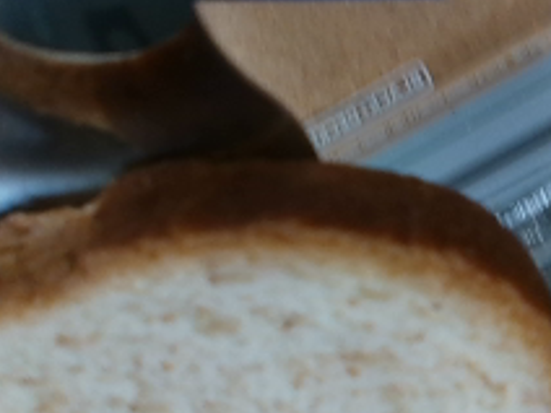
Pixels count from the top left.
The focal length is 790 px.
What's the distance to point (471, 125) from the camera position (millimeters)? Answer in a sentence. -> Point (471, 125) is at a depth of 302 mm.
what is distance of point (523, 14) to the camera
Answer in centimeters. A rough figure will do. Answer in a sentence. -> Along the camera's viewing axis, point (523, 14) is 35 cm out.
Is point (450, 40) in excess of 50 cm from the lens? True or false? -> False
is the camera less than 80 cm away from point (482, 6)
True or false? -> True
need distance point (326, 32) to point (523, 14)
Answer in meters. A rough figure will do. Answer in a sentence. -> Taking depth into account, point (326, 32) and point (523, 14) are 0.09 m apart.
